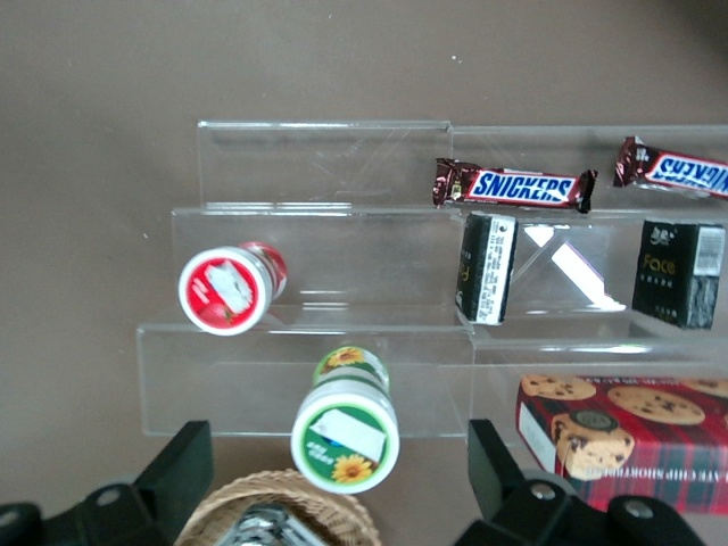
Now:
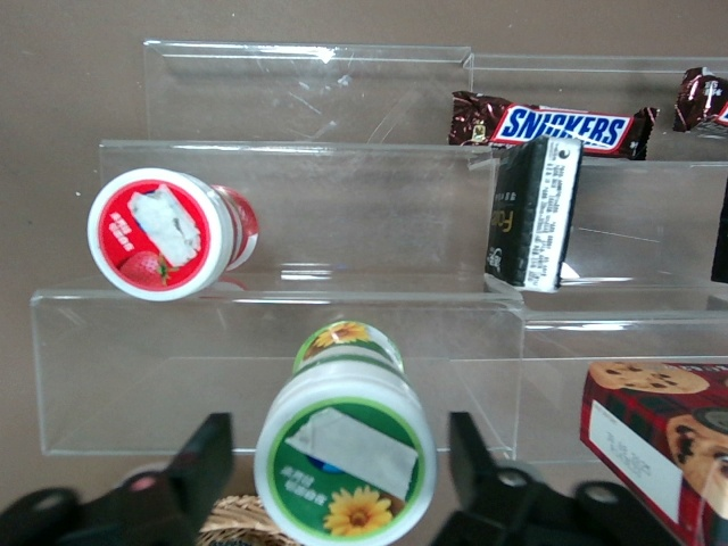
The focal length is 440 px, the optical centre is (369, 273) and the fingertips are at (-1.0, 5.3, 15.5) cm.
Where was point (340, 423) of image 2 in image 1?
[341, 417]
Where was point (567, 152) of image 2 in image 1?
[505, 227]
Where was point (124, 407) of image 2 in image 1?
[196, 403]
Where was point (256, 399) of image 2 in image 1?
[290, 393]
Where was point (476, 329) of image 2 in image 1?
[440, 351]
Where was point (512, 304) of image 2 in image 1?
[465, 334]
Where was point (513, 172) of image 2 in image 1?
[470, 237]
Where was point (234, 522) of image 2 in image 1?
[270, 489]
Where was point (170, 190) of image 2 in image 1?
[231, 264]
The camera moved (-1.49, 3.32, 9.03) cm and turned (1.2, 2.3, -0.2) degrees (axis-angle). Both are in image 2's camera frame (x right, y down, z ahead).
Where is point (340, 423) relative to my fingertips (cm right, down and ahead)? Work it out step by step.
Same point in image 1: (341, 417)
Lens distortion: small
With the camera's turn undone = (341, 417) rotated by (-1.2, -2.3, 0.2) degrees = (322, 428)
Shift in x = 322 - 340 = -18 px
Pixels from centre = 322 - 369 = -47 px
Depth = (focal length * move right - pixels from centre * move ahead) / shift = (440 * (-1.49) - (-47) * 9.03) / (-18) = (-655.6 - (-424.41)) / (-18) = -231.19 / (-18) = 12.8 cm
Right of the camera = (x - centre x) * depth / focal length = (340 - 369) * 12.8 / 440 = -0.8 cm
Down from the camera = (y - centre y) * depth / focal length = (423 - 273) * 12.8 / 440 = 4.4 cm
From the fingertips = (right, down, depth) - fingertips = (-0.8, 4.4, 12.8) - (-1.0, 5.3, 15.5) = (0.2, -0.9, -2.7) cm
Between the fingers? maybe
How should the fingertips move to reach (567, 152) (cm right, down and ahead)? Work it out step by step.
Same point in image 1: (505, 227)
Lens distortion: small
With the camera's turn undone = (505, 227) rotated by (-1.2, -2.3, 0.2) degrees = (486, 237)
Shift in y = 237 - 152 = 85 px
Pixels from centre = 237 - 273 = -36 px
Depth = (focal length * move down - pixels from centre * move ahead) / shift = (440 * 3.32 - (-36) * 9.03) / 85 = (1460.8 - (-325.08)) / 85 = 1785.88 / 85 = 21.0 cm
Right of the camera = (x - centre x) * depth / focal length = (567 - 369) * 21.0 / 440 = 9.4 cm
Down from the camera = (y - centre y) * depth / focal length = (152 - 273) * 21.0 / 440 = -5.8 cm
From the fingertips = (right, down, depth) - fingertips = (9.4, -5.8, 21.0) - (-1.0, 5.3, 15.5) = (10.4, -11.1, 5.5) cm
Between the fingers? no
